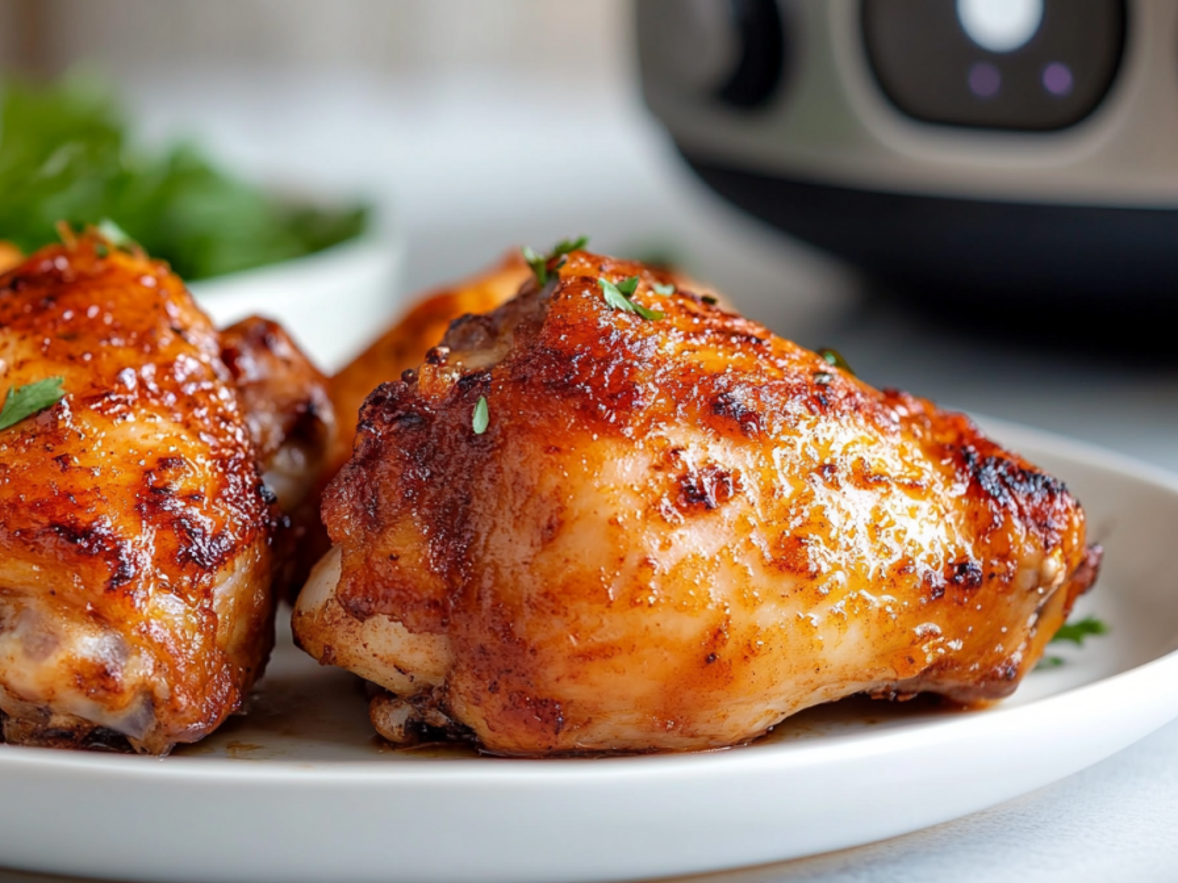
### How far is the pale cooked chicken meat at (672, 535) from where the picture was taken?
Approx. 14.1 inches.

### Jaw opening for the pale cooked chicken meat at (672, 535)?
Approx. 2.8 inches.

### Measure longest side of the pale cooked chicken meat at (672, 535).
Approx. 4.5 inches.

